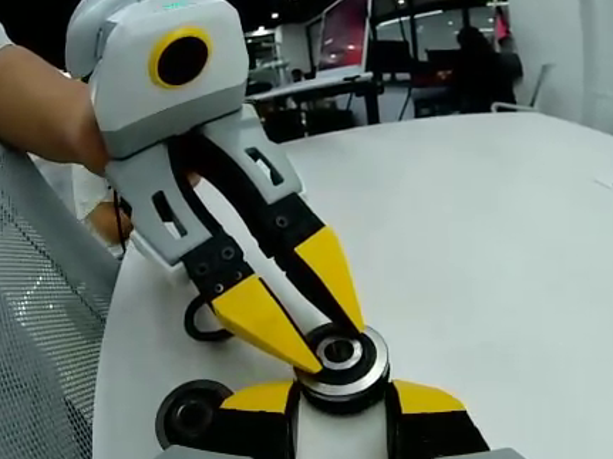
Between the spot at pixel (297, 222) and the spot at pixel (414, 445), the one that comes first in depth is the spot at pixel (414, 445).
The range offset of the spot at pixel (437, 169) beyond the spot at pixel (580, 270) is 8 in.
Along the camera's viewing axis, the wheel at (346, 360) is 5 in out.
The spot at pixel (394, 394) appears at a camera distance of 4 in.
From the wheel at (346, 360) to the spot at pixel (414, 445) it is 2 in.
Along the camera's viewing axis, the spot at pixel (443, 30) is 113 in out.
Along the camera's viewing axis, the spot at pixel (168, 95) is 4 in out.
